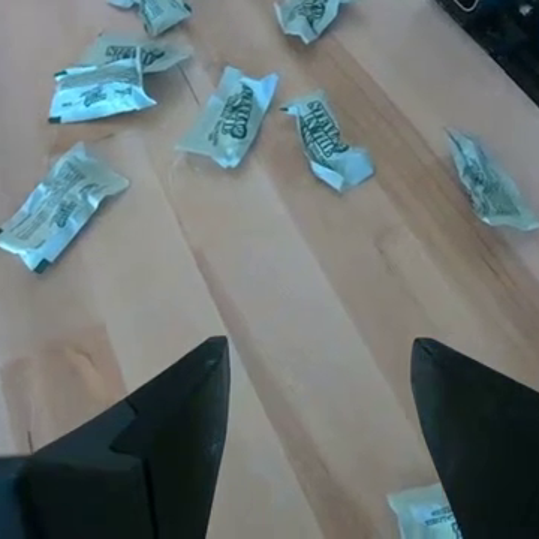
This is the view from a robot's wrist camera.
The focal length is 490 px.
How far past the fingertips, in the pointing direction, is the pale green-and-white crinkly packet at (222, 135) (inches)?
5.5 in

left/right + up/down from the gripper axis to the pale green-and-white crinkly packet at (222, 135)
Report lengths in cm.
3.7 cm to the left and 3.9 cm up

